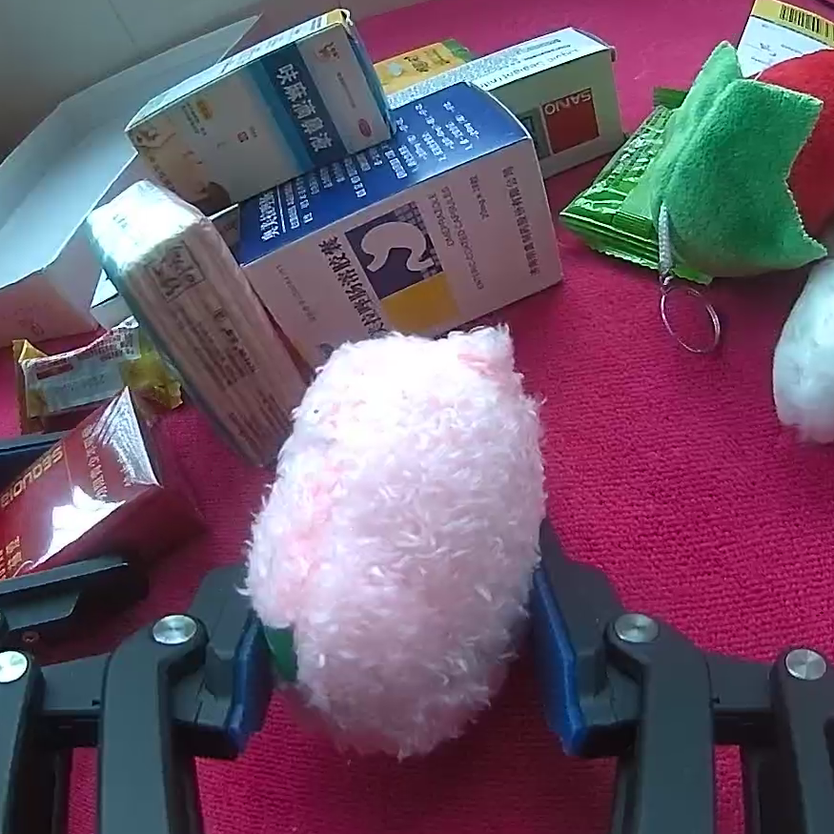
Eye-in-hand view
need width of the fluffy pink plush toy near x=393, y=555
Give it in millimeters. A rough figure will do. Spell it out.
forty-four millimetres
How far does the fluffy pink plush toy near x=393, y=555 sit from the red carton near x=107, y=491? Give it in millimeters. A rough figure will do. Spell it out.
one hundred ten millimetres
